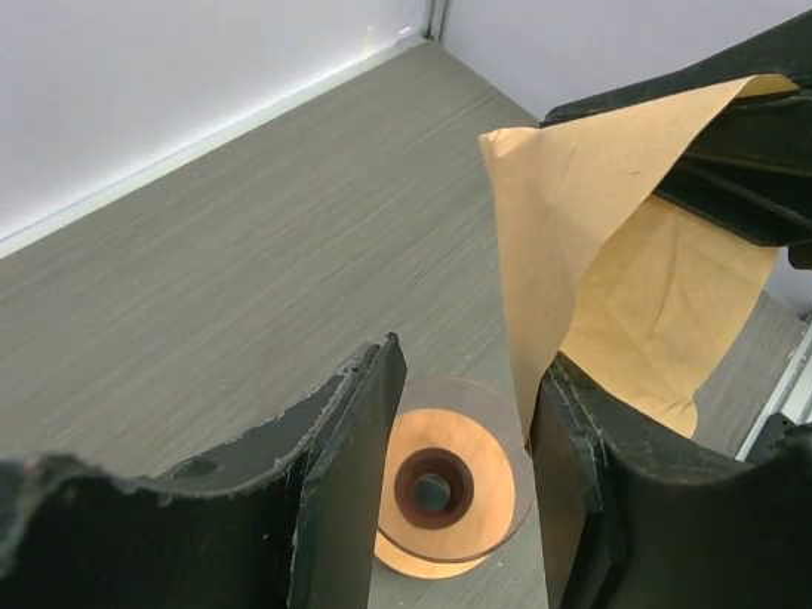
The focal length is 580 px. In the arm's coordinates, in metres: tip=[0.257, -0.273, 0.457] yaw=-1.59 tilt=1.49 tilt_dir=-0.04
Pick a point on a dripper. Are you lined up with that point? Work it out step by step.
Dripper: at (477, 451)
Spot straight below the gripper: (372, 593)
Error right in the picture ≈ 0.064 m
Error up in the picture ≈ 0.080 m
Picture right, in the arm's axes = (cos(yaw), sin(yaw)) = (cos(-1.59), sin(-1.59)) = (-0.019, -1.000)
Picture up, in the arm's axes = (-sin(yaw), cos(yaw)) = (1.000, -0.019)
Move = error right * picture right + error up * picture up = 0.064 * (-0.019, -1.000) + 0.080 * (1.000, -0.019) = (0.079, -0.066) m
New position = tip + move = (0.257, -0.273) + (0.079, -0.066) = (0.336, -0.339) m
Distance to move = sqrt(0.079^2 + (-0.066)^2) = 0.103 m
Lined up (within 0.02 m)? 0.103 >= 0.02, so no
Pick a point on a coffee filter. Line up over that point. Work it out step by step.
Coffee filter: at (593, 225)
Spot straight below the gripper: (372, 593)
Error right in the picture ≈ 0.017 m
Error up in the picture ≈ 0.004 m
Picture right, in the arm's axes = (cos(yaw), sin(yaw)) = (cos(-1.59), sin(-1.59)) = (-0.019, -1.000)
Picture up, in the arm's axes = (-sin(yaw), cos(yaw)) = (1.000, -0.019)
Move = error right * picture right + error up * picture up = 0.017 * (-0.019, -1.000) + 0.004 * (1.000, -0.019) = (0.004, -0.017) m
New position = tip + move = (0.257, -0.273) + (0.004, -0.017) = (0.261, -0.290) m
Distance to move = sqrt(0.004^2 + (-0.017)^2) = 0.017 m
Lined up before moving (within 0.02 m)? 0.017 < 0.02, so yes
